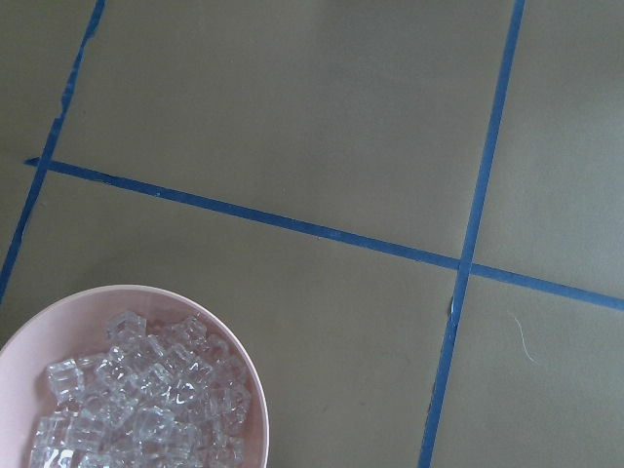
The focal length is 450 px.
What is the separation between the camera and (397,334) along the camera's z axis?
399 millimetres

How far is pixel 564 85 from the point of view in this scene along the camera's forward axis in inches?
16.98

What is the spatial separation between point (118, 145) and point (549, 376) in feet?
1.455

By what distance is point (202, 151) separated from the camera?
0.424 metres

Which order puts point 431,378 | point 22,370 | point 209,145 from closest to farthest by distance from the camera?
point 22,370
point 431,378
point 209,145

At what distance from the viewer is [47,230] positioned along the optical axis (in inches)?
16.31

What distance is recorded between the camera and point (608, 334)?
39.9cm

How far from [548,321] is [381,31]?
1.024ft

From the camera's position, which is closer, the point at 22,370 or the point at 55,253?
the point at 22,370

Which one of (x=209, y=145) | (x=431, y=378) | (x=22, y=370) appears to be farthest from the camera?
(x=209, y=145)

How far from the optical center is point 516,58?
0.435 m

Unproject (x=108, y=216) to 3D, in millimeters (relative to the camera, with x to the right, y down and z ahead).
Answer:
(-189, -14, 416)

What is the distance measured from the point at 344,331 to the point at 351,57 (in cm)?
26.1

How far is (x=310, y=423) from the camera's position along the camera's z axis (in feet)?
1.278

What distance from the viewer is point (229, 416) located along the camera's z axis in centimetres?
35.4

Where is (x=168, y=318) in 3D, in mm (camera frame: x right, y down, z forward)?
(-118, 70, 366)

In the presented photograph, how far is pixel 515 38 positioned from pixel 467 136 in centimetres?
11.3

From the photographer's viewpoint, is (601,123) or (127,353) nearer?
(127,353)

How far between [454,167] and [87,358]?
35.7 centimetres

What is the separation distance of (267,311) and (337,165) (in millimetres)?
149

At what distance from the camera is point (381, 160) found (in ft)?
1.383

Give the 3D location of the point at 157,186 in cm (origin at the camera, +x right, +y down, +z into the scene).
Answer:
(-14.5, -4.3, 41.9)
